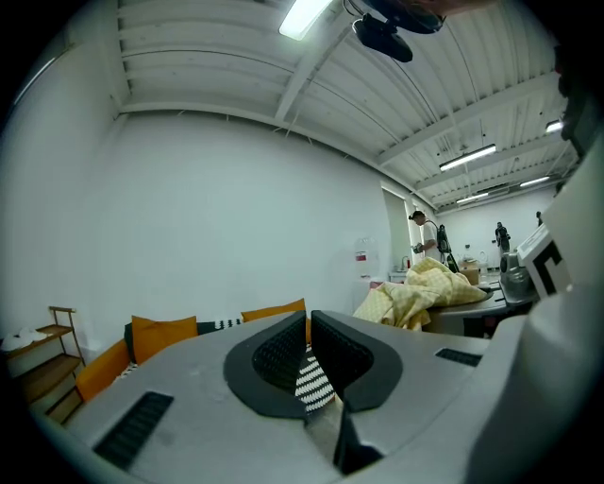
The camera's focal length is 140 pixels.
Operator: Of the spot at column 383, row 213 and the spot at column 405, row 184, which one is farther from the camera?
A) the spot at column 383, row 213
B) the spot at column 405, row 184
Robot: B
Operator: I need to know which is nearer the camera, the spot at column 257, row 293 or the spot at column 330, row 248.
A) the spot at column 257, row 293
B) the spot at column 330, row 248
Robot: A
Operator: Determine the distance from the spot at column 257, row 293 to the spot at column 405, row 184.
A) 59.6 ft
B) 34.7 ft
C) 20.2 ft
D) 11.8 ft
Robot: D
